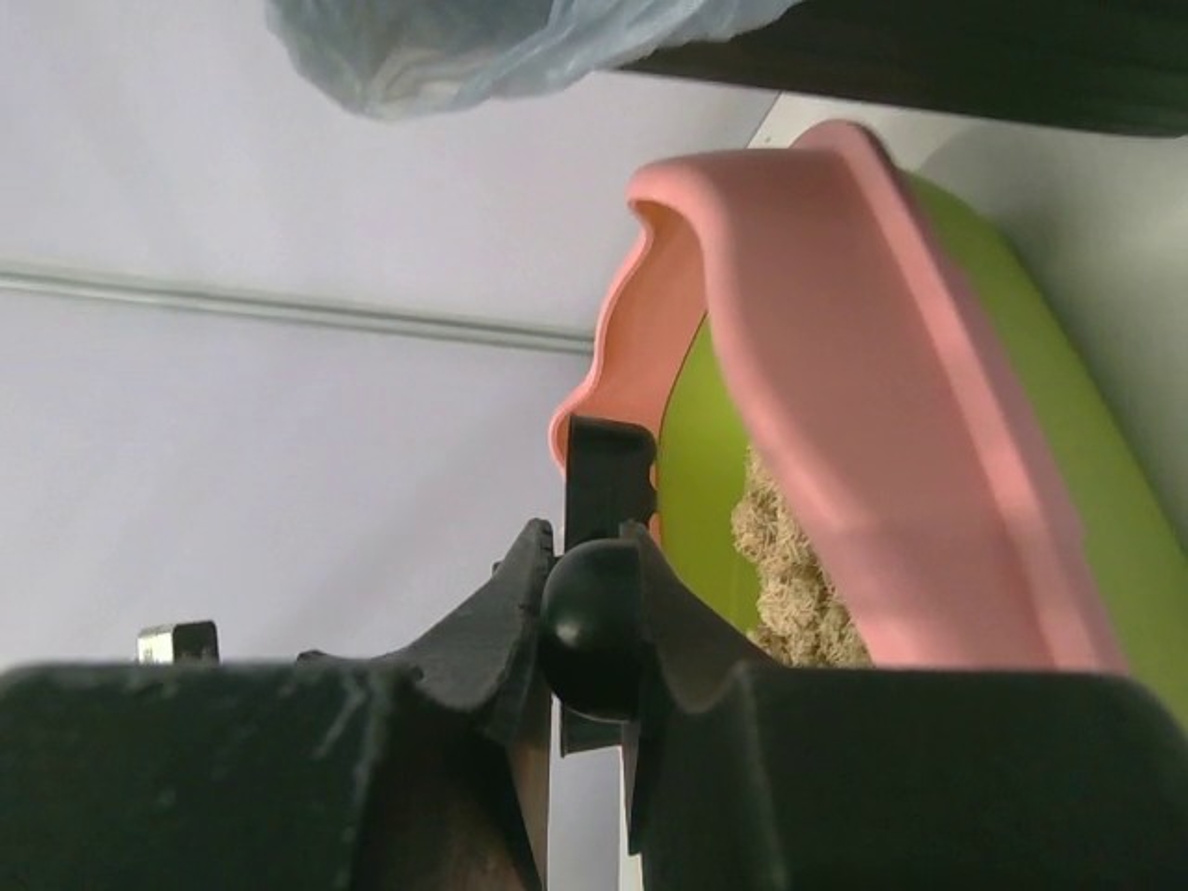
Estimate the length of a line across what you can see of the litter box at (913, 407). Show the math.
True span ≈ 25.4 cm
Endpoints: (600, 323), (1138, 468)
Span in the image = √((1138 - 600)² + (468 - 323)²) = 557 px
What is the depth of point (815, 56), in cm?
17.8
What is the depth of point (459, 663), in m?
0.077
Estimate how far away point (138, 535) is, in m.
0.811
